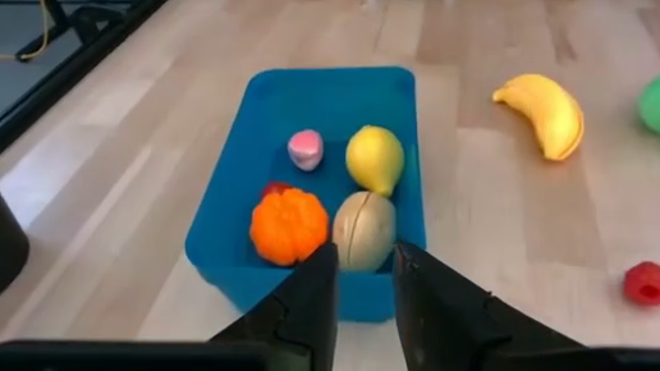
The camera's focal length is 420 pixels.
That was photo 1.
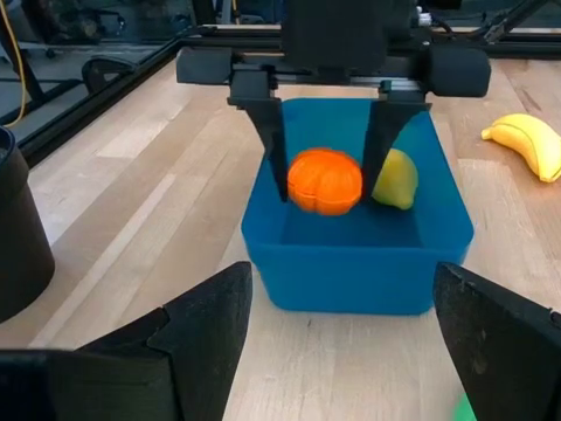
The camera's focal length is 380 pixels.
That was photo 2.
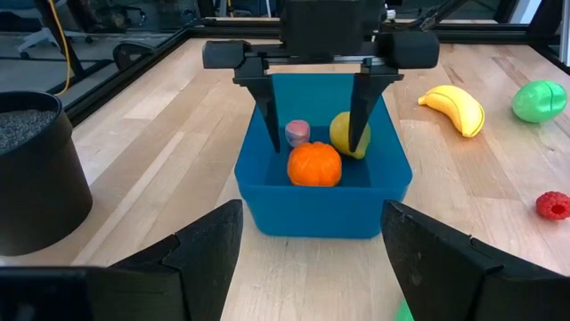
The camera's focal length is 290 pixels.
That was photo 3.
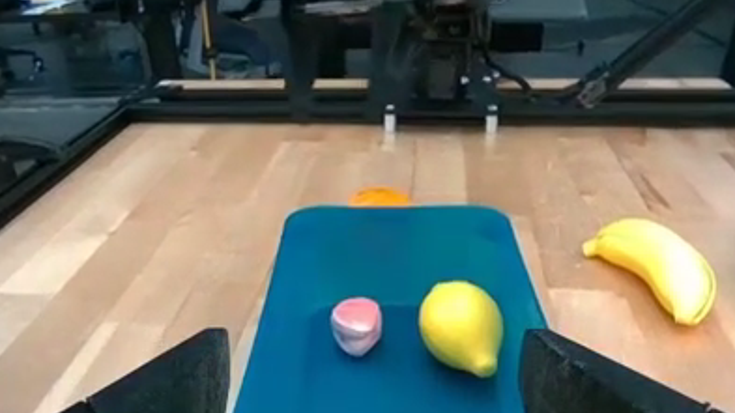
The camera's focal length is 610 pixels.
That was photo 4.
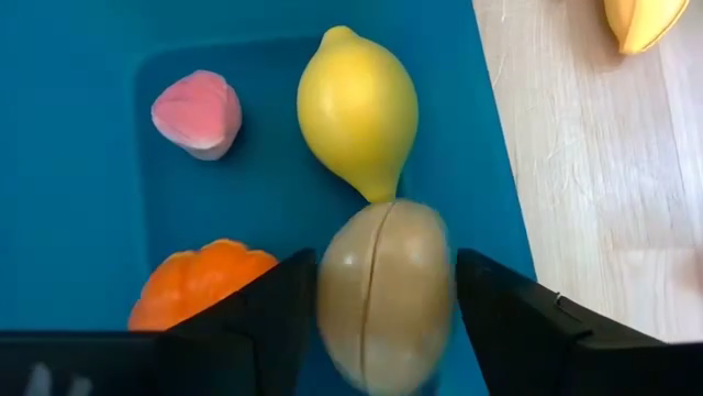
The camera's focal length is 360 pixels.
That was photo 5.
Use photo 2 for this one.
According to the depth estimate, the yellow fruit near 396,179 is 289 millimetres from the camera.
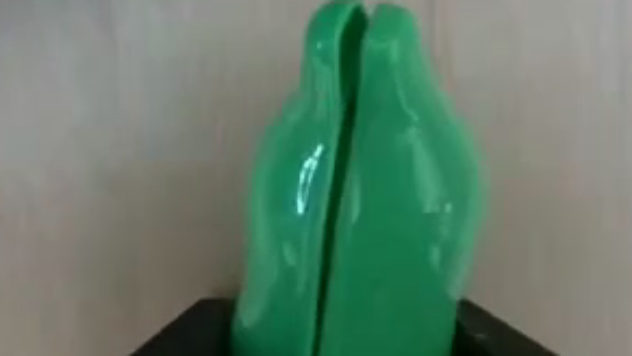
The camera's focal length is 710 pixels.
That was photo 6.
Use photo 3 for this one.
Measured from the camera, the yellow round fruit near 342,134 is 302 millimetres away.
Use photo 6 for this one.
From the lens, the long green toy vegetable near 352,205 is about 81 millimetres away.
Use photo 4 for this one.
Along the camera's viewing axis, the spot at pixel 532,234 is 464 millimetres out.
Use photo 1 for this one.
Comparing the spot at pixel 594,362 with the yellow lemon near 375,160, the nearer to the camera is the spot at pixel 594,362.
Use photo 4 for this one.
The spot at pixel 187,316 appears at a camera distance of 377 millimetres.
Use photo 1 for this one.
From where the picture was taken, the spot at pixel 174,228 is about 313 millimetres away.
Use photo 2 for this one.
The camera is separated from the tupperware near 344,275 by 204 millimetres.
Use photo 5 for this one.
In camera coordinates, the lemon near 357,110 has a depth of 114 millimetres.
